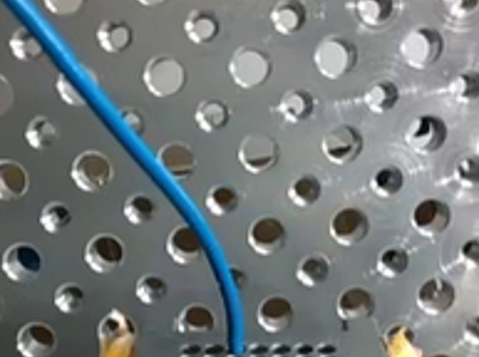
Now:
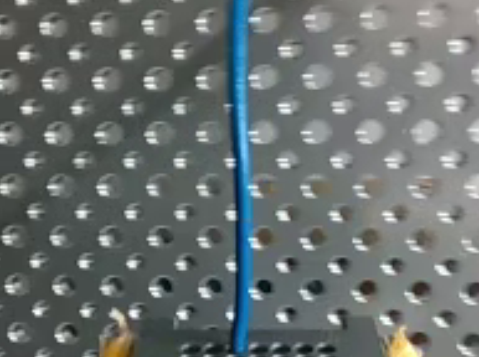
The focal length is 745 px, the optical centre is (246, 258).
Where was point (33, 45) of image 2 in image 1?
out of view
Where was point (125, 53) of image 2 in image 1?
out of view
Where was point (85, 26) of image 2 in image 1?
out of view
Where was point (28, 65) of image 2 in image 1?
out of view
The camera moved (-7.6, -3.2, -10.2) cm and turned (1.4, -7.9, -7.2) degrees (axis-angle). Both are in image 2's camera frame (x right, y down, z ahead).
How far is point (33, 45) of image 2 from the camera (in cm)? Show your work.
Same point in image 1: out of view, so can't triangulate
Depth: about 28.6 cm
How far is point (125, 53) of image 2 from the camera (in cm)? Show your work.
Same point in image 1: out of view, so can't triangulate
Depth: about 28.1 cm
